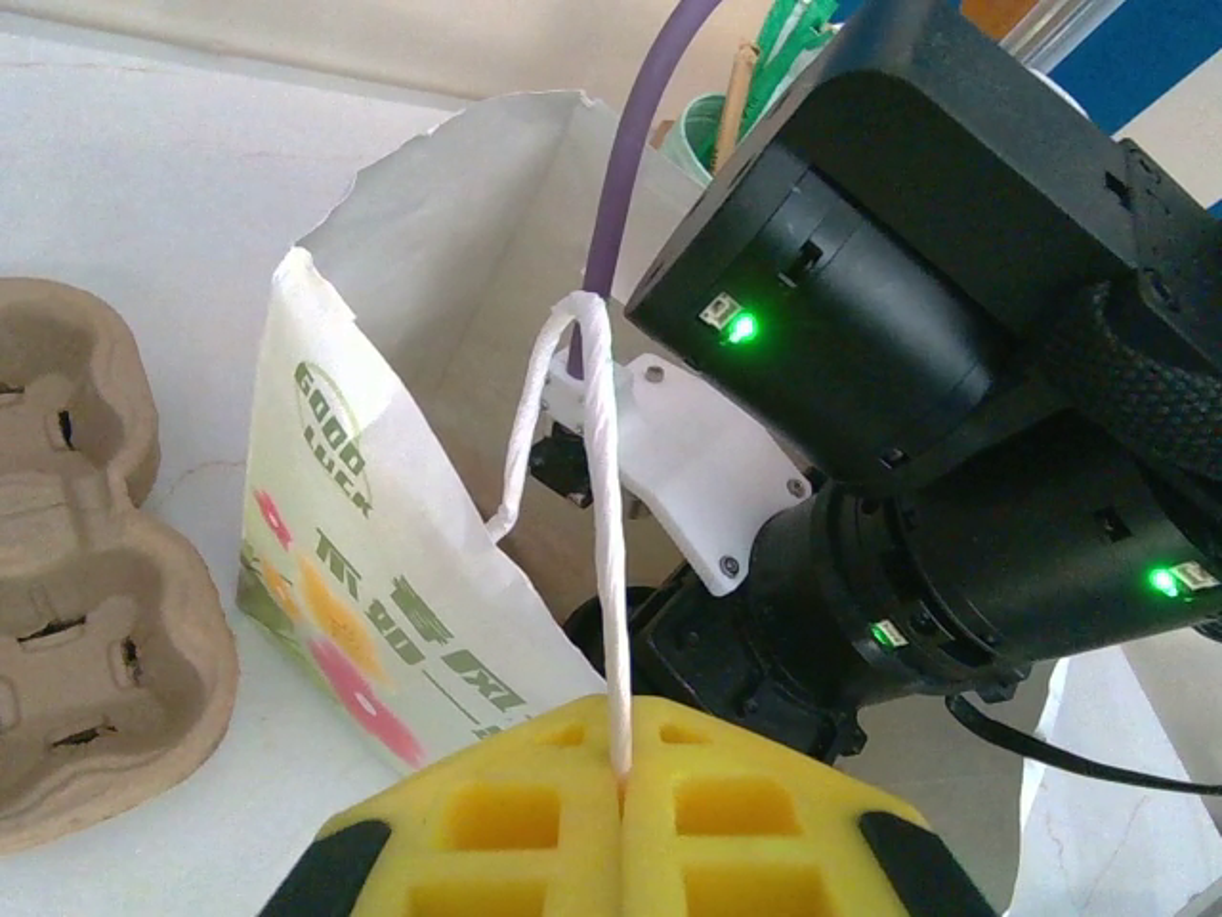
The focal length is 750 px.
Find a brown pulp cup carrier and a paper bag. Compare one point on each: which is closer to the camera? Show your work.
Brown pulp cup carrier: pixel (117, 640), depth ~ 29.7 cm
Paper bag: pixel (379, 425), depth ~ 16.0 cm
Depths: 16.0 < 29.7
Closer: paper bag
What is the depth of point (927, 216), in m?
0.108
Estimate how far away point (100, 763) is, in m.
0.247
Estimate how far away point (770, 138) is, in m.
0.111
